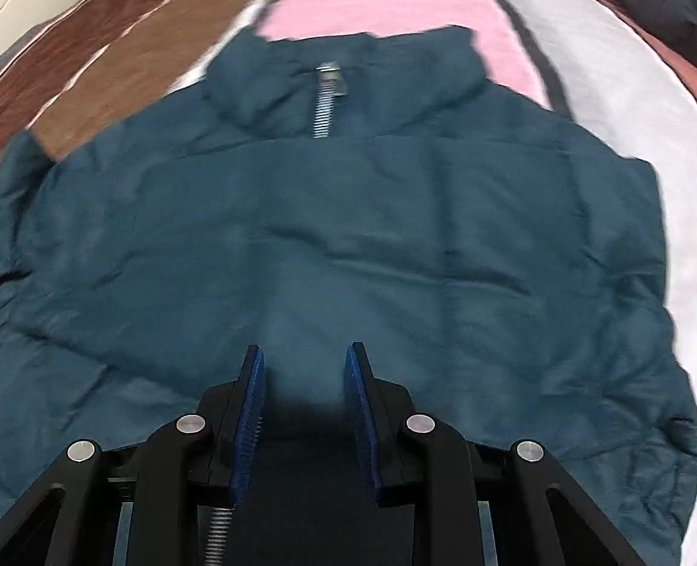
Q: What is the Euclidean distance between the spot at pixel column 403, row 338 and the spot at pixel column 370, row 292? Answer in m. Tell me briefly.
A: Somewhere around 0.027 m.
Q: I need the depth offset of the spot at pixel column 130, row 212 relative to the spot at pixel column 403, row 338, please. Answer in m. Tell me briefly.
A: by 0.050 m
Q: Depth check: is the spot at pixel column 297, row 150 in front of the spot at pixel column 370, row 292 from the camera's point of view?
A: no
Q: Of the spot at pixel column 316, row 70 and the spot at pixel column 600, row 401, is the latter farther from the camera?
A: no
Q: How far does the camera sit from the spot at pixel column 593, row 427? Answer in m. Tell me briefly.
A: Roughly 0.144 m from the viewpoint.
